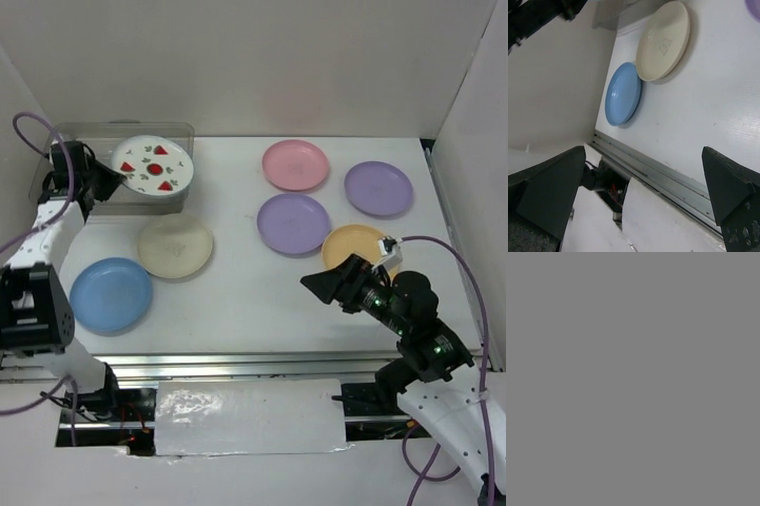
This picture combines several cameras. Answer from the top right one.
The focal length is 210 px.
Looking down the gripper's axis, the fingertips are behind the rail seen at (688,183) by 8.4 centimetres.
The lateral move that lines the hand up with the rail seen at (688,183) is 7.6 centimetres right.
